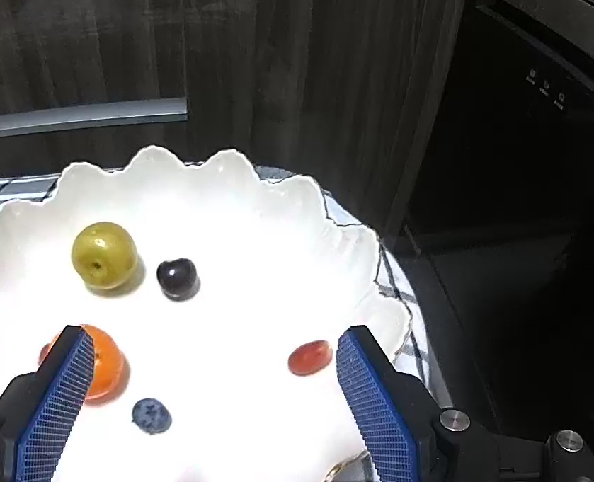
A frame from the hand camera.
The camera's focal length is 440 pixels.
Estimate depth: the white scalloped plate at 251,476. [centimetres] roughly 21.8 centimetres
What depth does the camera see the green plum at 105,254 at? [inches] roughly 10.8 inches
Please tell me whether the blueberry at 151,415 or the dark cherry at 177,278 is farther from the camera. the dark cherry
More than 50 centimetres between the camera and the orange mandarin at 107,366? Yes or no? no
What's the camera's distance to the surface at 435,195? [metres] roughly 0.728 metres
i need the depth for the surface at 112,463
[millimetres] roughly 214 millimetres
